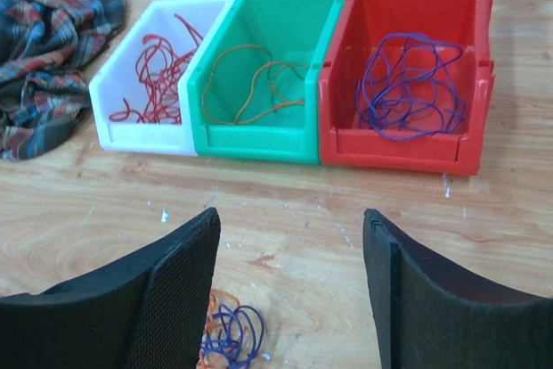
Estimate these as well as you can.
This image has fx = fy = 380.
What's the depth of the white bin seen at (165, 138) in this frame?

It's 365 millimeters away.

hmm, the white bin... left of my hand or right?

Left, judging by the image.

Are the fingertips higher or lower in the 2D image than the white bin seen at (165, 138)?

In the 2D image, the fingertips appear lower than the white bin seen at (165, 138).

